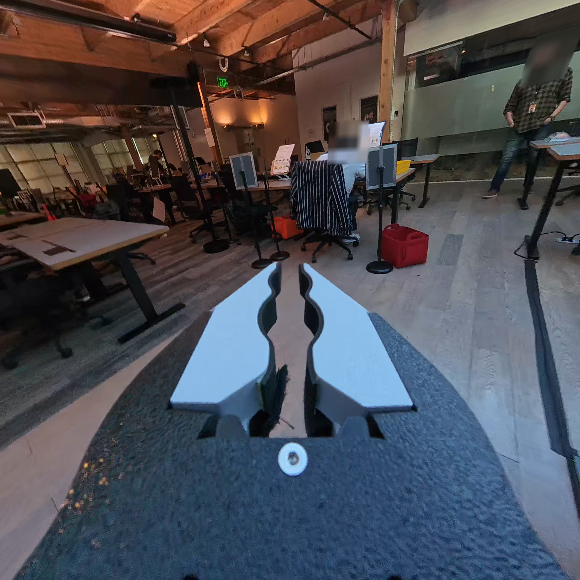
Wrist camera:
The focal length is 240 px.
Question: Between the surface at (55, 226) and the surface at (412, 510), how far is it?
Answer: 3706 mm or so.

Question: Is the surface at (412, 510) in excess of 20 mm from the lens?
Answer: yep

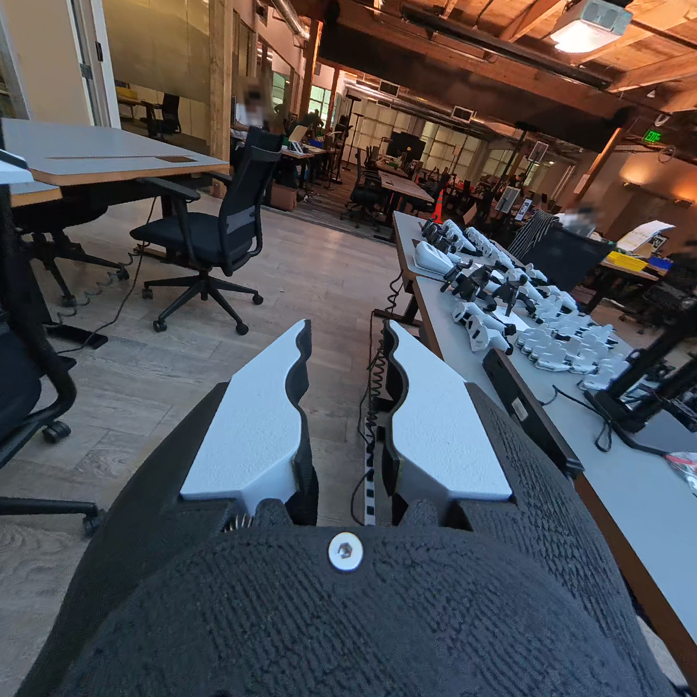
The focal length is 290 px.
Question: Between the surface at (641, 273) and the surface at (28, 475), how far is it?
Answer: 4869 mm or so.

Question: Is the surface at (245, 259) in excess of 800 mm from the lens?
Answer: yep

